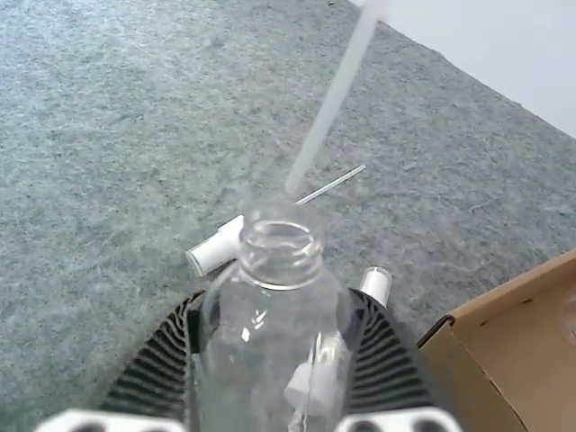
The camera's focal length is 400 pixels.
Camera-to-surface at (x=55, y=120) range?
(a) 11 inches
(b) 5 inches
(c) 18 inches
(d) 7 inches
a
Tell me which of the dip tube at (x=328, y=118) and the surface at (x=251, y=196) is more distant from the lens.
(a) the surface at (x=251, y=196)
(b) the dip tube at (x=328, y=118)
b
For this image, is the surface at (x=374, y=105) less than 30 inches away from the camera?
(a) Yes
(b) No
a
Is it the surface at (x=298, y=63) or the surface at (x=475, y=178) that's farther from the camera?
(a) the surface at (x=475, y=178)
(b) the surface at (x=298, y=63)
b
